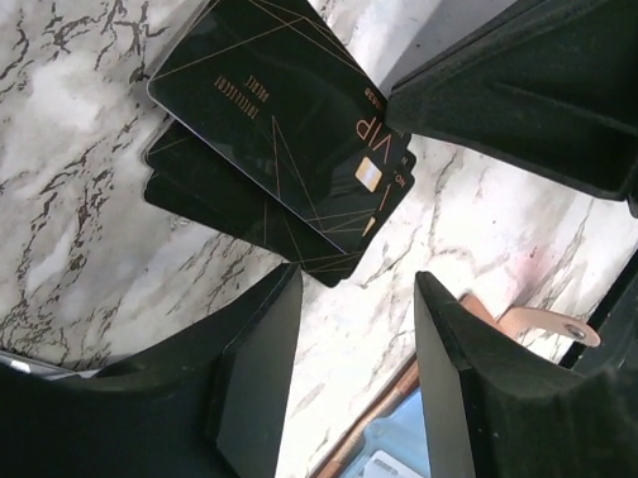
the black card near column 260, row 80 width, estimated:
5.1 centimeters
